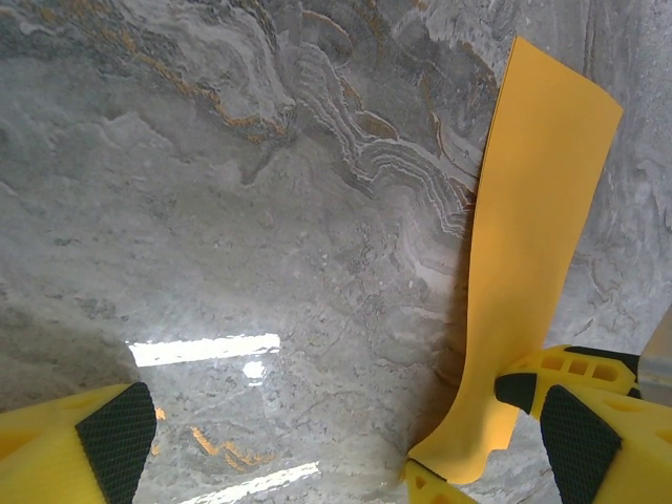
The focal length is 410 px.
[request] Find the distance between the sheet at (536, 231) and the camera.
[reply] About 18.9 centimeters from the camera.
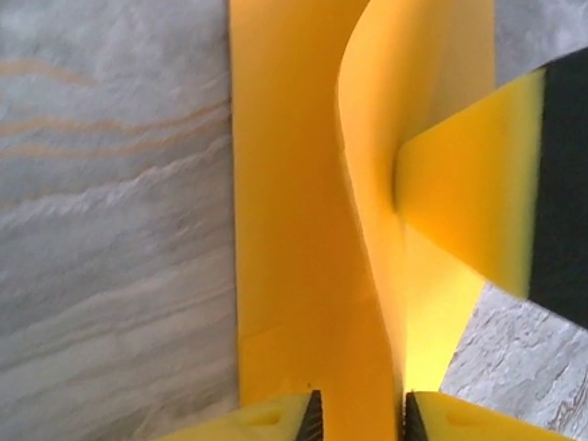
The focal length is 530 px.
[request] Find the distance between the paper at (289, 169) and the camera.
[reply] About 10.4 centimeters from the camera.
